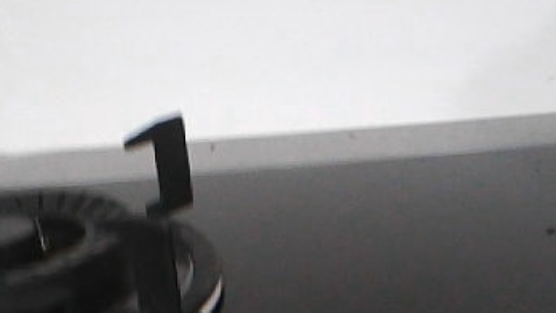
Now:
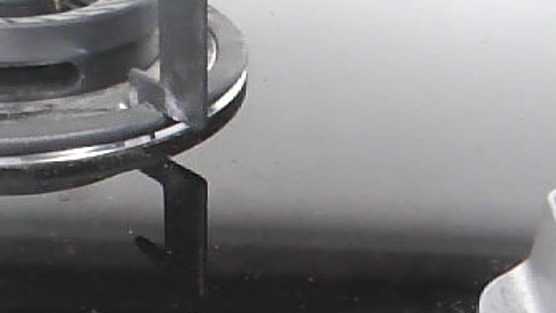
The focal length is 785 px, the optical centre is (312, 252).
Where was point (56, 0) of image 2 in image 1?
[44, 246]
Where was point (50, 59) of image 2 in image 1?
[39, 309]
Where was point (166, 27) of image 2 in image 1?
[140, 271]
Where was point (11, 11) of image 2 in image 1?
[3, 263]
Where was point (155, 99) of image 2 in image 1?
out of view
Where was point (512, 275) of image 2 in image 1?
out of view
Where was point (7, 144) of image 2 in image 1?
out of view
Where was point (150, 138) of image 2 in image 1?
out of view
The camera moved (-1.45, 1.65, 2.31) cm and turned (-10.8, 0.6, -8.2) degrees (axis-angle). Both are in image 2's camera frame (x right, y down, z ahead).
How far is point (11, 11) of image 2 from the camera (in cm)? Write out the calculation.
Match in image 1: (3, 263)
Lens distortion: small
Without the rotation = (3, 263) rotated by (10.8, -0.6, 8.2) degrees = (-1, 67)
Shift in y = 67 - 11 = 56 px
Pixels from centre = 67 - 252 = -185 px
Depth = (focal length × move down - pixels from centre × move ahead) / shift = (785 × 1.65 - (-185) × 2.31) / 56 = (1295.25 - (-427.35)) / 56 = 1722.6 / 56 = 30.8 cm
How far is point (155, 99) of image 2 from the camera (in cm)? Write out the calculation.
Match in image 1: out of view, so can't triangulate
Depth by eye ≈ 28.2 cm
